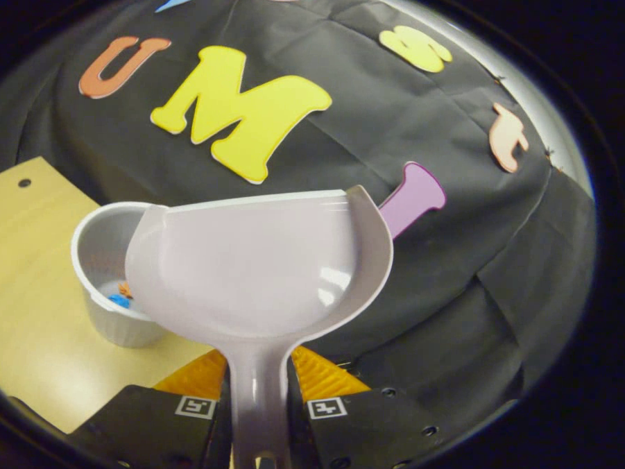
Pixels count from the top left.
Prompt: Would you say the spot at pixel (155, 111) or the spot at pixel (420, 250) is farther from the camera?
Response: the spot at pixel (420, 250)

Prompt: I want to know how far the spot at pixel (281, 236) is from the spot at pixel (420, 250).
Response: 33.3 centimeters

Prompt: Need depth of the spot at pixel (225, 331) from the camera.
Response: 13.7 centimeters

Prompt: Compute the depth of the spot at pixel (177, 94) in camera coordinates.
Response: 26.7 centimeters

